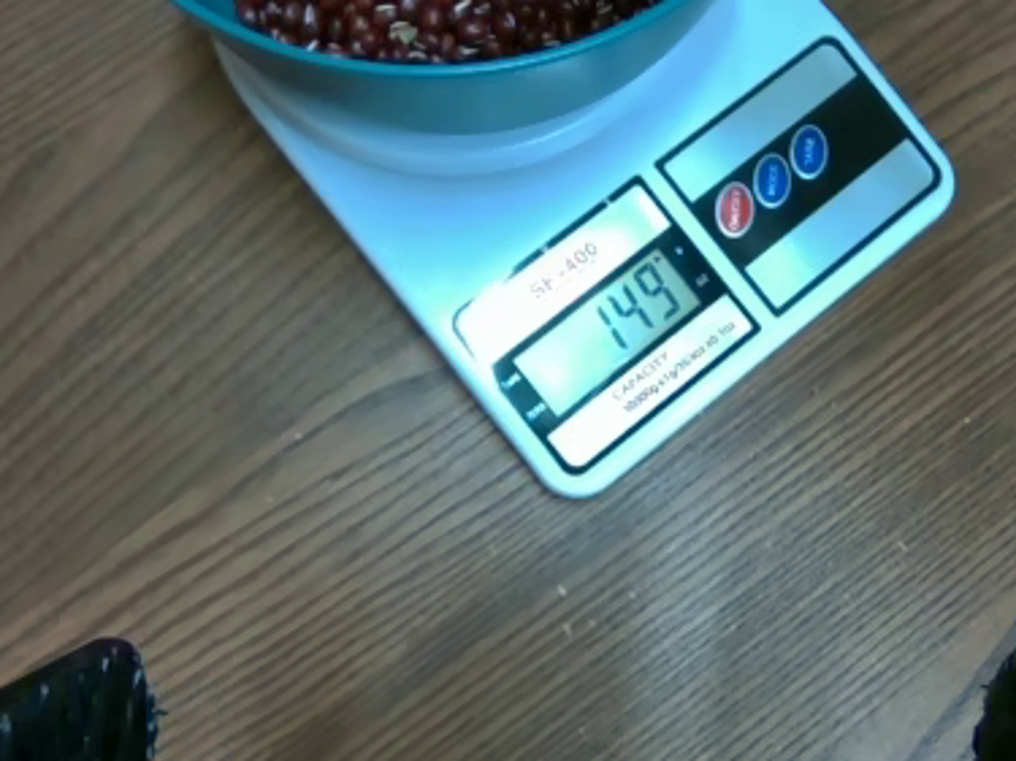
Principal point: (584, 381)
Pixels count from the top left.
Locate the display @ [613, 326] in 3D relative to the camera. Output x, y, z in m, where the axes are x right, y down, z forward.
(0.008, -0.016, 0.244)
